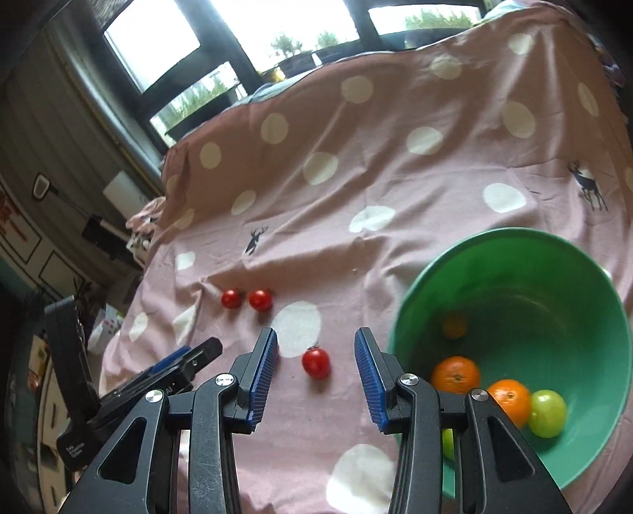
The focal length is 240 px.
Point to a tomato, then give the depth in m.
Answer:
[315, 363], 0.214 m

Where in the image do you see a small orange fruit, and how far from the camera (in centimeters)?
(455,326), 18.7 centimeters

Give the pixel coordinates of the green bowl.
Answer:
(574, 269)

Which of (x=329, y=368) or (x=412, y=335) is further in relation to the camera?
(x=329, y=368)

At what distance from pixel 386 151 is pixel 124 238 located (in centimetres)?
138.2

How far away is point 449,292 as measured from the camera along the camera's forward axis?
188 mm

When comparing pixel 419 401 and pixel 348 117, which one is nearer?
pixel 419 401

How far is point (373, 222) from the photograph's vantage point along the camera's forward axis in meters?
0.30

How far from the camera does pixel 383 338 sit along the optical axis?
0.648ft

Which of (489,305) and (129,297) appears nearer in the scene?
(489,305)

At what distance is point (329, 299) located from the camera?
10.80 inches

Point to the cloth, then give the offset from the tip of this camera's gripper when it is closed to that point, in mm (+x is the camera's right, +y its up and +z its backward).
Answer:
(376, 178), offset (97, 187, -238)

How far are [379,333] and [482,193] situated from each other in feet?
0.81

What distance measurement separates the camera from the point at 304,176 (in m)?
0.42

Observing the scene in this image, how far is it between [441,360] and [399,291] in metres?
0.07

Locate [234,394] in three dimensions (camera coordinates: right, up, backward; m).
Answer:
(-0.028, -0.043, -0.073)

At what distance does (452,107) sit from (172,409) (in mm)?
518

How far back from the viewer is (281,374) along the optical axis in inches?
9.59

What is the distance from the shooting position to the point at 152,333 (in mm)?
367

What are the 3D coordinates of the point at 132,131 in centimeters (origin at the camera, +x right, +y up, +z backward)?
(-95.8, 73.1, -84.4)

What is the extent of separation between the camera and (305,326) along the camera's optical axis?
269 mm
